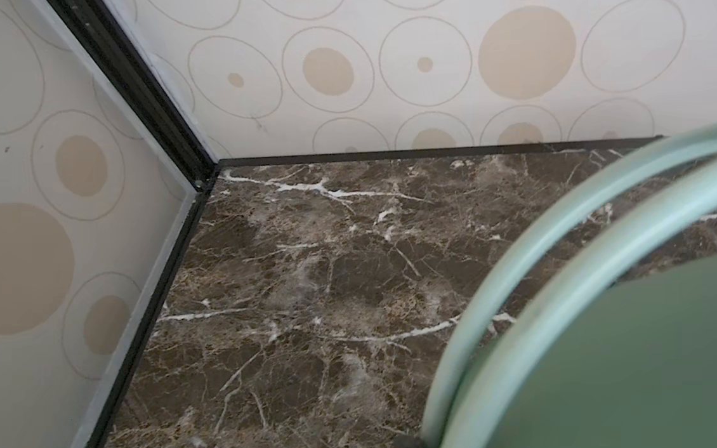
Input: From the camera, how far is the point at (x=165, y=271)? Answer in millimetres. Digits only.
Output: 562
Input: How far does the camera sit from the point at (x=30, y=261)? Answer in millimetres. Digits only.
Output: 440
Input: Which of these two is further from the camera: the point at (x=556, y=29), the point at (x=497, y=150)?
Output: point at (x=497, y=150)
